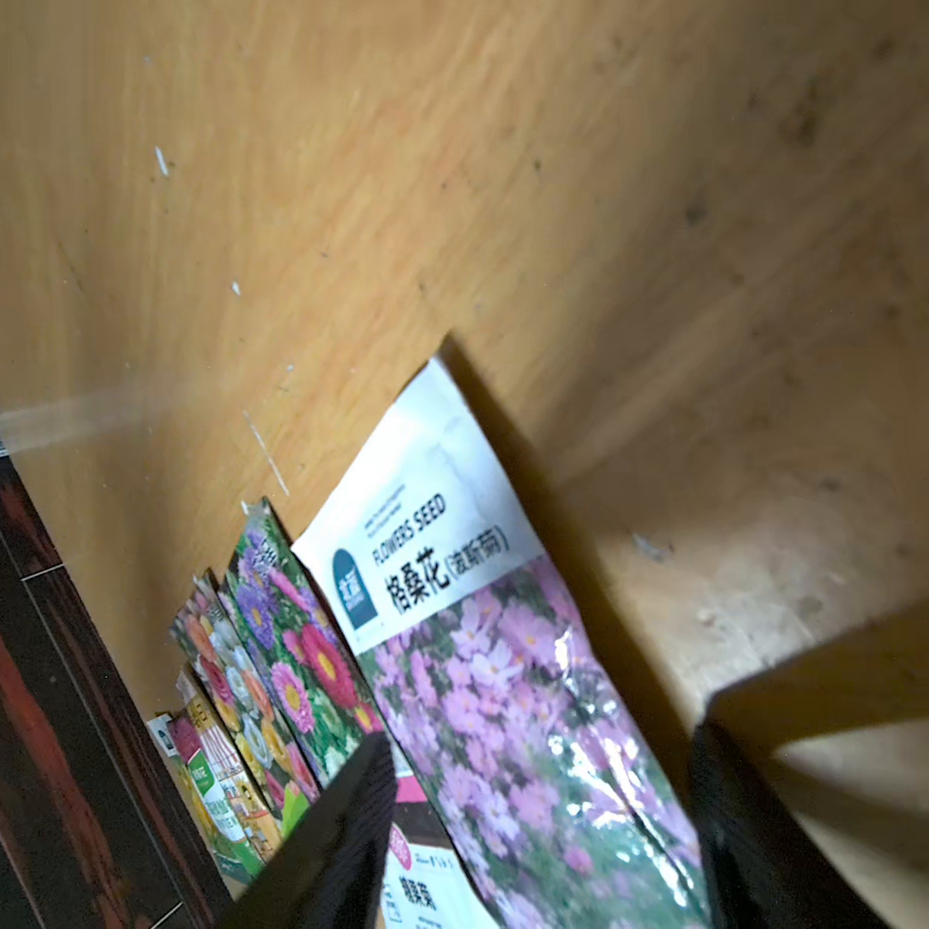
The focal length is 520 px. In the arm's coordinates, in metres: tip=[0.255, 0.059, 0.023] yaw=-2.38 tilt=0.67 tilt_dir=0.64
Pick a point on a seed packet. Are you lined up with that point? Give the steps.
Seed packet: pixel (512, 727)
Going straight down, the gripper lands at: (579, 702)
Offset right in the image ~ -0.018 m
Offset up in the image ~ -0.019 m
Image right, in the arm's axes = (cos(yaw), sin(yaw)) = (cos(-2.38), sin(-2.38)) = (-0.724, -0.690)
Image up, in the arm's axes = (-sin(yaw), cos(yaw)) = (0.690, -0.724)
Move = offset right * image right + offset up * image up = -0.018 * (-0.724, -0.690) + (-0.019) * (0.690, -0.724) = (0.000, 0.026) m
New position = tip + move = (0.255, 0.059) + (0.000, 0.026) = (0.255, 0.085) m
Distance to move = sqrt(0.000**2 + 0.026**2) = 0.026 m
Lined up (within 0.02 m)? 0.026 >= 0.02, so no
